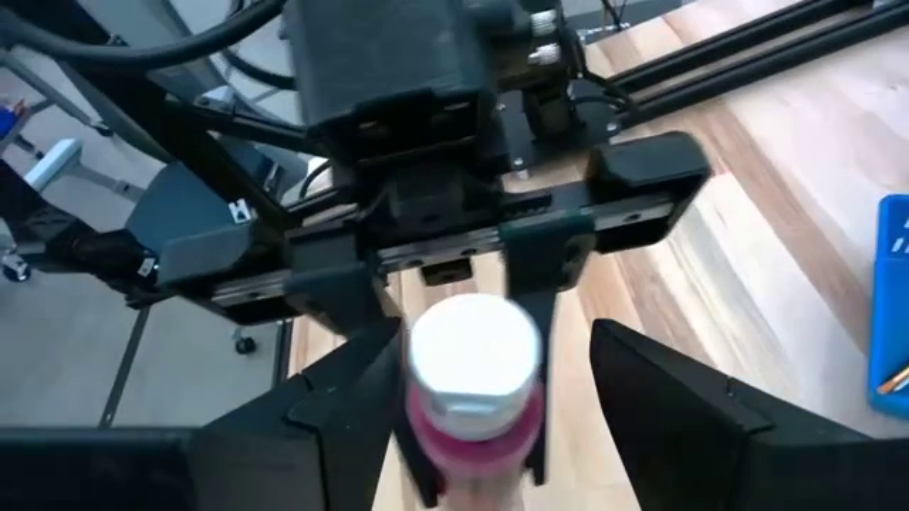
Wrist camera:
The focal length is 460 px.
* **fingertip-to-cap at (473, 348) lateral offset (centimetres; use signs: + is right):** -0.7
